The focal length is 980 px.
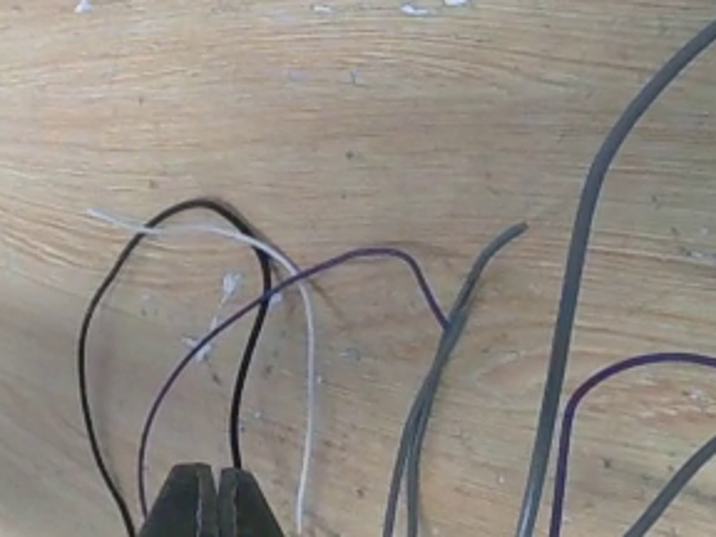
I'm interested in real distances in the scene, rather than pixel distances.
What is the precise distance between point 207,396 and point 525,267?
14.2 centimetres

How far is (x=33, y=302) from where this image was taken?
0.445 metres

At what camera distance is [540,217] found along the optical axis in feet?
0.857

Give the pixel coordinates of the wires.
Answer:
[580,257]

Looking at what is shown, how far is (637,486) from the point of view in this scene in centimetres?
24.1

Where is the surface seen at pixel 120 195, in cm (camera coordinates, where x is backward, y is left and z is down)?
(-39.4, 9.7, -3.0)

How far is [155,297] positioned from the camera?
0.378 meters

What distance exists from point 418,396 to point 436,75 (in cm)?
9.1

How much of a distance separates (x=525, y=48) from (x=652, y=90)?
3.8 cm

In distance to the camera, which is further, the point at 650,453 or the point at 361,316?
the point at 361,316

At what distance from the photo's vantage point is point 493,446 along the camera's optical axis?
26.9 centimetres

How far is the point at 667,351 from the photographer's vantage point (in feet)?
0.778

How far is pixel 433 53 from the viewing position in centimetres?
28.6

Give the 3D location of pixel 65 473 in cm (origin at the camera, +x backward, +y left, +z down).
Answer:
(-42.6, 13.3, 9.3)

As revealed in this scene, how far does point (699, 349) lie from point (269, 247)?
0.149 m

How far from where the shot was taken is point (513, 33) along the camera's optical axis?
0.879ft

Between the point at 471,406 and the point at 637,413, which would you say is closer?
the point at 637,413

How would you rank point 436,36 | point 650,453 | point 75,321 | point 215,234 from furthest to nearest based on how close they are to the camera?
point 75,321, point 215,234, point 436,36, point 650,453
